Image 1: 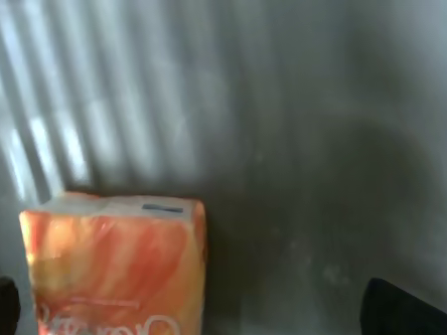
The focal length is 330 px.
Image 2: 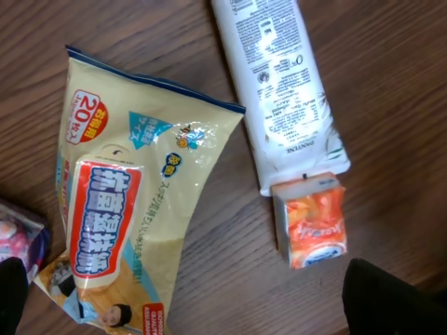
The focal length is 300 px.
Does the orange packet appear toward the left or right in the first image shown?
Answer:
left
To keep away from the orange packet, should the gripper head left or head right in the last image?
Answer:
left
